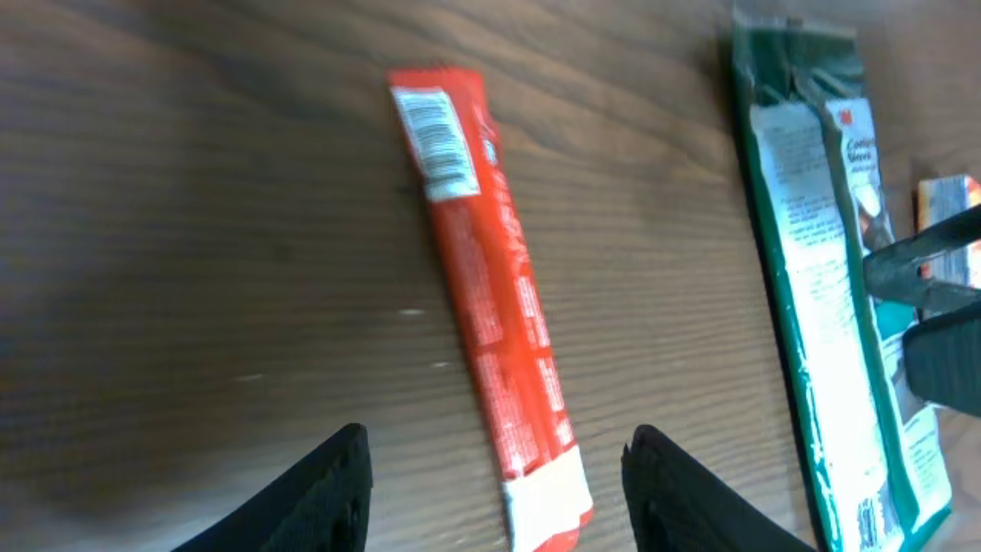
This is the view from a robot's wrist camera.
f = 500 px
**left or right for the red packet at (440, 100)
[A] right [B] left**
B

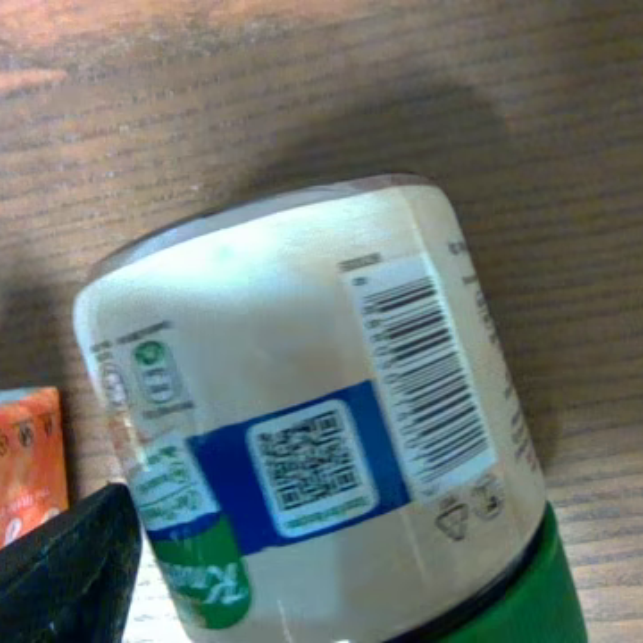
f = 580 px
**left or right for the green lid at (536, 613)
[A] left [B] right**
B

